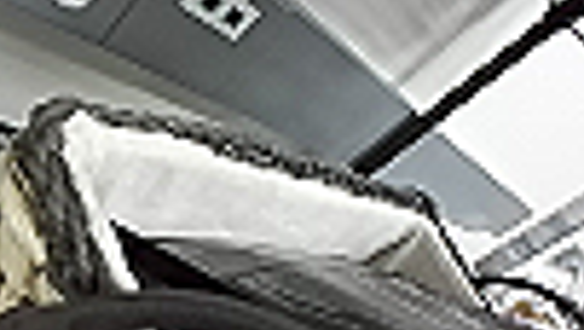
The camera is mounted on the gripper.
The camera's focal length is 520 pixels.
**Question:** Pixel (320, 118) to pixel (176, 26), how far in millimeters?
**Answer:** roughly 245 millimetres

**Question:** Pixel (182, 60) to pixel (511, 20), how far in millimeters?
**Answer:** roughly 489 millimetres

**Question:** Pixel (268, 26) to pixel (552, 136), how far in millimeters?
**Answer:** roughly 785 millimetres

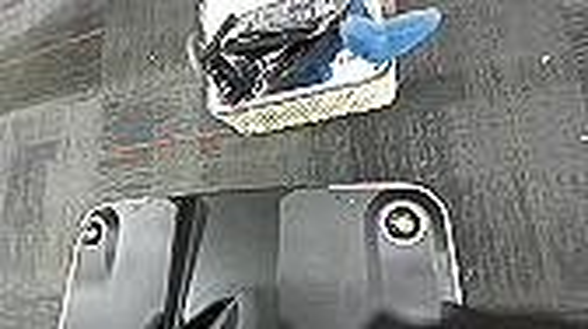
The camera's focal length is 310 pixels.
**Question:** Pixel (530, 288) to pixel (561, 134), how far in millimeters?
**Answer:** roughly 295 millimetres

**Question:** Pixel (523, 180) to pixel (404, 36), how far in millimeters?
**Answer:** roughly 383 millimetres

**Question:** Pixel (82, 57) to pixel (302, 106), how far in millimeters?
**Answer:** roughly 912 millimetres

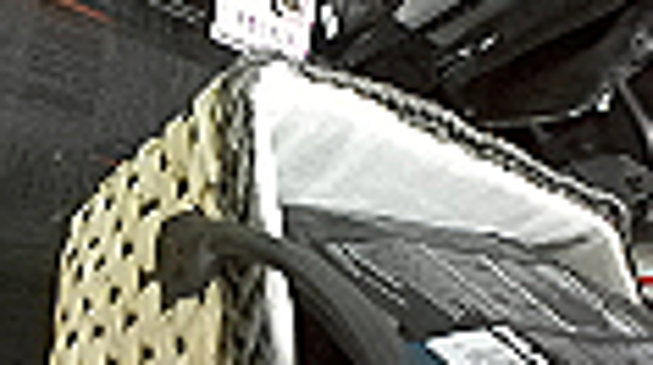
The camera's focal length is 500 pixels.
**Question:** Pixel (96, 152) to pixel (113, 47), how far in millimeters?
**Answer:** roughly 200 millimetres

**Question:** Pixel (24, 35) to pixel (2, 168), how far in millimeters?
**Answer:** roughly 218 millimetres

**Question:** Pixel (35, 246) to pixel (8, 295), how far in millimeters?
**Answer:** roughly 79 millimetres

